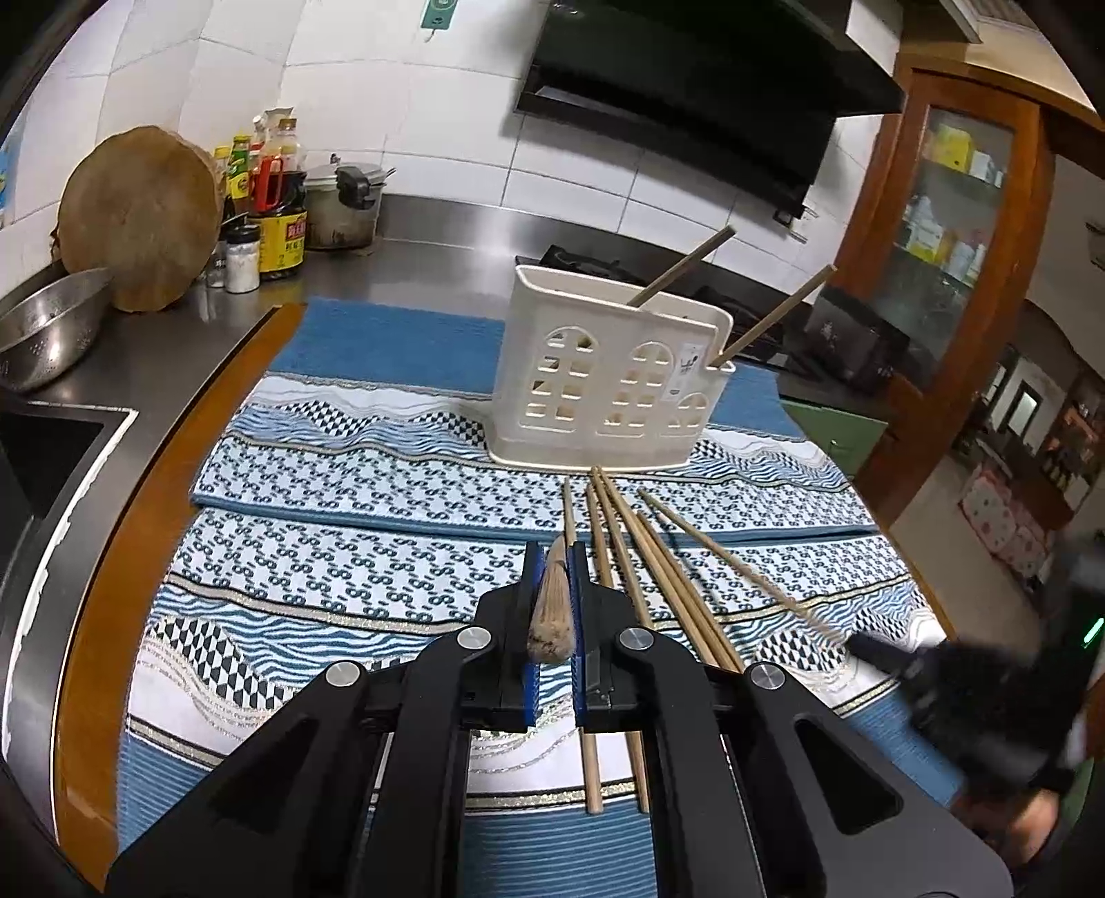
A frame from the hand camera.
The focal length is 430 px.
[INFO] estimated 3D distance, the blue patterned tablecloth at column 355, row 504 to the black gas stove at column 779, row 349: 42.5 in
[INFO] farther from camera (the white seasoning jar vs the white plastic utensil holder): the white seasoning jar
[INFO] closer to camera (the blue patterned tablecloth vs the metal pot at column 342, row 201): the blue patterned tablecloth
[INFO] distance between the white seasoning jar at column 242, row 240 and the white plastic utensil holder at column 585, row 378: 23.8 in
